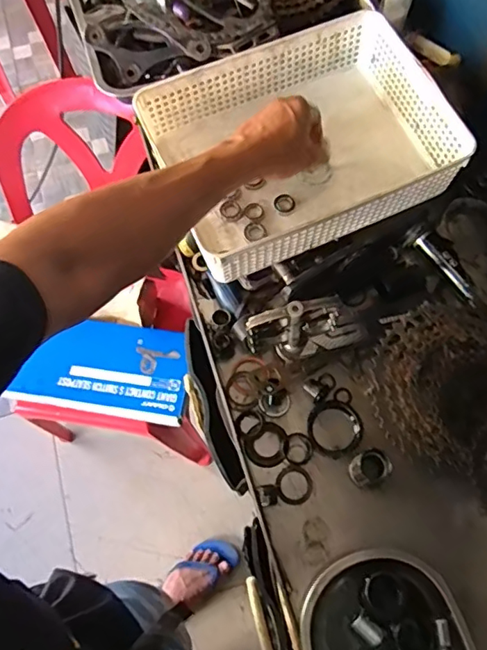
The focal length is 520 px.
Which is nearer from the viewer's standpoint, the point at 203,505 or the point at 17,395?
the point at 17,395

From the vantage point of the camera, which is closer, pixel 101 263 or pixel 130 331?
pixel 101 263

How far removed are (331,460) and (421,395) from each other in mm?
122

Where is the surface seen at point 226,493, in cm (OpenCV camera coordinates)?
(-4.4, 42.8, 133.6)

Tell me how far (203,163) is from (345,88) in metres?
0.309

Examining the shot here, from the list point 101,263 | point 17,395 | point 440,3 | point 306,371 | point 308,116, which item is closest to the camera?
point 101,263

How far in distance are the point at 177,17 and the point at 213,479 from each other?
1.047m

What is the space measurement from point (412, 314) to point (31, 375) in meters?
0.716

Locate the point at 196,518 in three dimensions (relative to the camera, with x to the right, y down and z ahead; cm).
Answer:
(-11.9, 49.1, 133.8)

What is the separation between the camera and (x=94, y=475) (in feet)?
4.588

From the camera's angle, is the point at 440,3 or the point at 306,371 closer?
the point at 306,371

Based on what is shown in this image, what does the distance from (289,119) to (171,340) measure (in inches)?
22.39

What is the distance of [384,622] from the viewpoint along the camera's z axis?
0.500 meters

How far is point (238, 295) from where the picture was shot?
2.092ft

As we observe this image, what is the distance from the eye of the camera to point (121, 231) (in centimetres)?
42.0

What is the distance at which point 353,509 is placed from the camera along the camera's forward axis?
556 mm

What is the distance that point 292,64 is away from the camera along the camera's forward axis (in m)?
0.658

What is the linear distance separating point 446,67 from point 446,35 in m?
0.059

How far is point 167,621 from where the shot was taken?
63.3 centimetres

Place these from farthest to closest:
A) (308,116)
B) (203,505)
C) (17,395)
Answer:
(203,505) → (17,395) → (308,116)

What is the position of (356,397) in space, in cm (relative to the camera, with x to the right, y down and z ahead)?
(12.9, 8.3, 59.9)

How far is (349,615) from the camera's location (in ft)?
1.680

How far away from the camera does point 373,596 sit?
50.0cm
